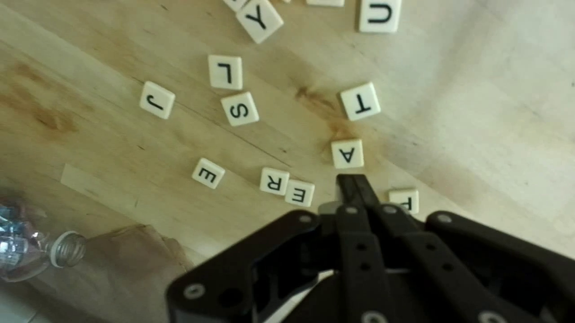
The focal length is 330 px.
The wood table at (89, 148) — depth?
Approximately 9.4 in.
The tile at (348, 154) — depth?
Approximately 8.2 in.
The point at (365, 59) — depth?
Approximately 7.1 in.
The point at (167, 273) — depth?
Approximately 11.7 in.
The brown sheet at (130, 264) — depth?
Approximately 11.7 in.
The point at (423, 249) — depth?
Approximately 3.8 in.
